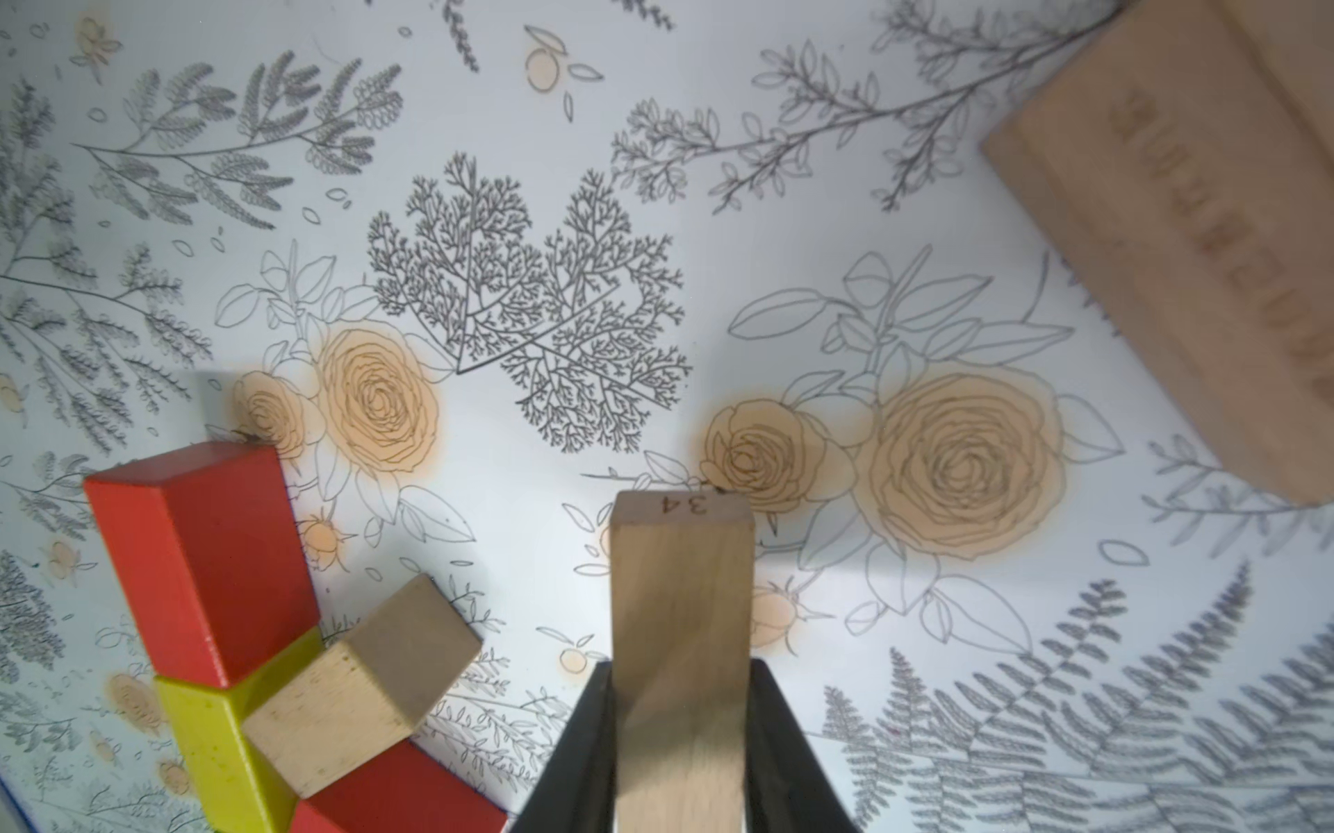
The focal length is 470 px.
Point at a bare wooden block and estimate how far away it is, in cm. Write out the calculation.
Location: (688, 733)
Edges: (613, 662), (748, 662)
Apparent span = 748 - 613 = 135 px
Real span: about 2.3 cm
Distance = focal length * real span / apparent span = 470 * 2.3 / 135 = 8.0 cm
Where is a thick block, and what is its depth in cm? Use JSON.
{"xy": [1164, 160], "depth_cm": 6.9}
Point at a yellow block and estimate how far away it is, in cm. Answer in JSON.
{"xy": [247, 800], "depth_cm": 15.0}
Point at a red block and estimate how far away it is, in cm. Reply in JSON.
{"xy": [192, 510], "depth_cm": 12.7}
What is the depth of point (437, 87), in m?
0.107
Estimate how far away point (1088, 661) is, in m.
0.104
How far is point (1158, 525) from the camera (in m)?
0.094
